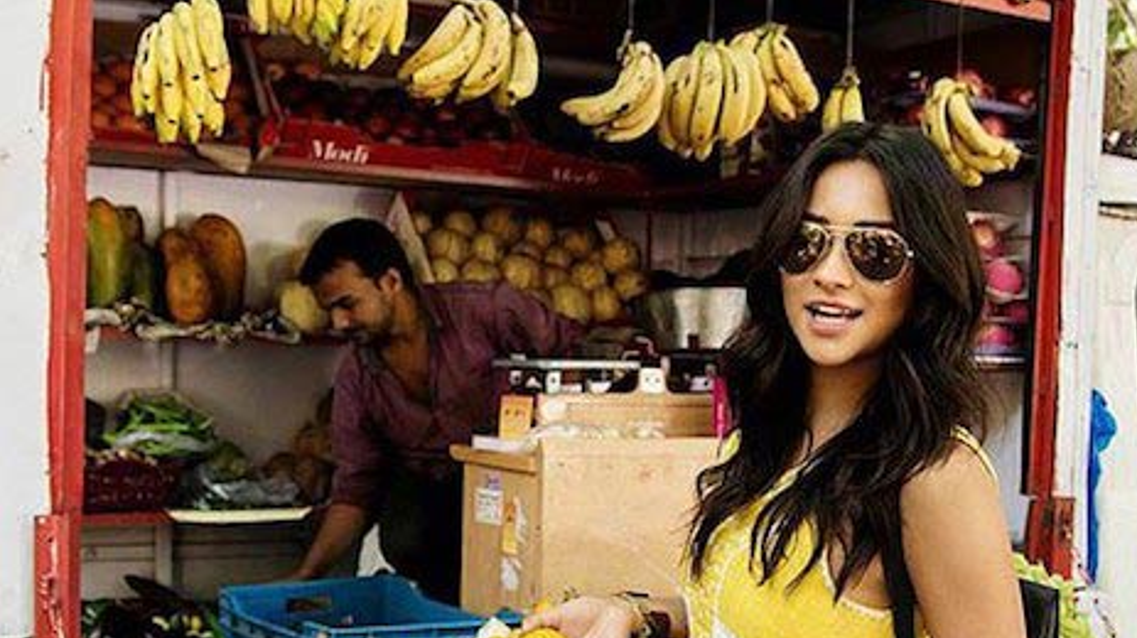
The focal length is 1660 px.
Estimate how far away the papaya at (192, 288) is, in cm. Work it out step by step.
Edges: (186, 242), (188, 326)
Actual size ≈ 28.3 cm
Apparent size = √((188 − 186)² + (326 − 242)²) = 84 px
Depth = focal length × actual size / apparent size = 1660 × 28.3 / 84 = 559.3 cm
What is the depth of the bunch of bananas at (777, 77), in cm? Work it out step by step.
Edges: (756, 27), (803, 119)
Actual size ≈ 27.6 cm
Apparent size = √((803 − 756)² + (119 − 27)²) = 103 px
Depth = focal length × actual size / apparent size = 1660 × 27.6 / 103 = 444.8 cm
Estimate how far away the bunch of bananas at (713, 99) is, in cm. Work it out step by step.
Edges: (706, 41), (706, 160)
Actual size ≈ 31.2 cm
Apparent size = 160 − 41 = 119 px
Depth = focal length × actual size / apparent size = 1660 × 31.2 / 119 = 435.2 cm
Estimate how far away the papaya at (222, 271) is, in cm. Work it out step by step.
Edges: (205, 213), (238, 316)
Actual size ≈ 37.6 cm
Apparent size = √((238 − 205)² + (316 − 213)²) = 108 px
Depth = focal length × actual size / apparent size = 1660 × 37.6 / 108 = 577.9 cm
